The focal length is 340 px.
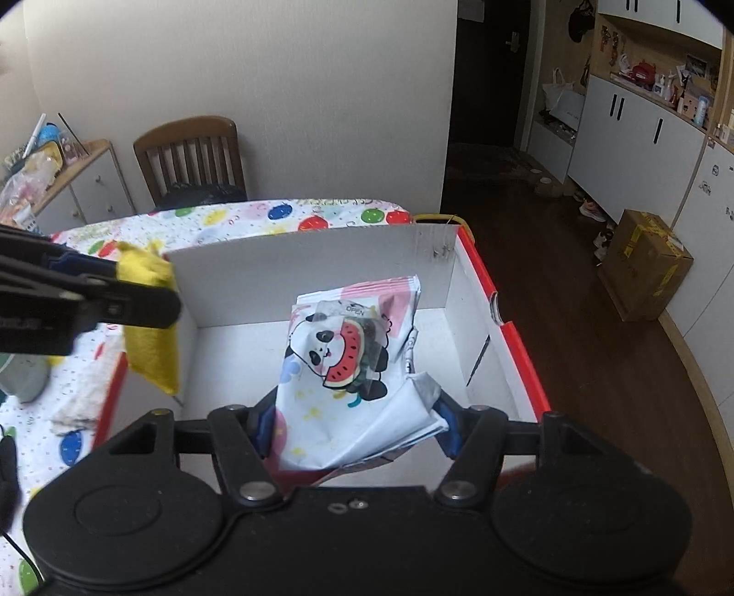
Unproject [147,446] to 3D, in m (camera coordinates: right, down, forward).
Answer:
(-0.058, 0.036, 0.074)

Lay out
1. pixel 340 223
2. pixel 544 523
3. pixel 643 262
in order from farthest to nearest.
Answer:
1. pixel 643 262
2. pixel 340 223
3. pixel 544 523

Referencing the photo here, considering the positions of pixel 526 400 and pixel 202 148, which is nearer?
pixel 526 400

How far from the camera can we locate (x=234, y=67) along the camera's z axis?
2.821 ft

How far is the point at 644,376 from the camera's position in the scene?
3.535 feet

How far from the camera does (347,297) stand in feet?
0.544

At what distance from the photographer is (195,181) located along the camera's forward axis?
113.6cm

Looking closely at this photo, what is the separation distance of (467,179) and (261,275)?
2.235 metres

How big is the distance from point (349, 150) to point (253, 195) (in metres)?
0.415

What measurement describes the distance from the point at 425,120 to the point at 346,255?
3.324 feet

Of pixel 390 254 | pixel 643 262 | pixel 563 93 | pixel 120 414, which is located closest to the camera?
pixel 120 414

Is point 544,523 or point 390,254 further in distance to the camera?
point 390,254

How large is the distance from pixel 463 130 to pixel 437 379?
281.1cm

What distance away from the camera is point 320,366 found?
0.134m

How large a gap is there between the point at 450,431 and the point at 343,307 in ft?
0.256

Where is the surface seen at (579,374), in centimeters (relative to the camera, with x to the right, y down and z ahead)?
(84.9, 23.9, 111.9)

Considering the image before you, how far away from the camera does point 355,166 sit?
3.906 feet

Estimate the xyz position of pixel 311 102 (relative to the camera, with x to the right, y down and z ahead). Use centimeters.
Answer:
(-16.7, -71.5, 99.4)

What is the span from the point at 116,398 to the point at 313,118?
1.124 meters

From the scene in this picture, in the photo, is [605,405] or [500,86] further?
[500,86]

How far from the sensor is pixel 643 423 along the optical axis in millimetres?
937

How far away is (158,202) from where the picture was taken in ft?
3.801

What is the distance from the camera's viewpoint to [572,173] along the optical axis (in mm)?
1930
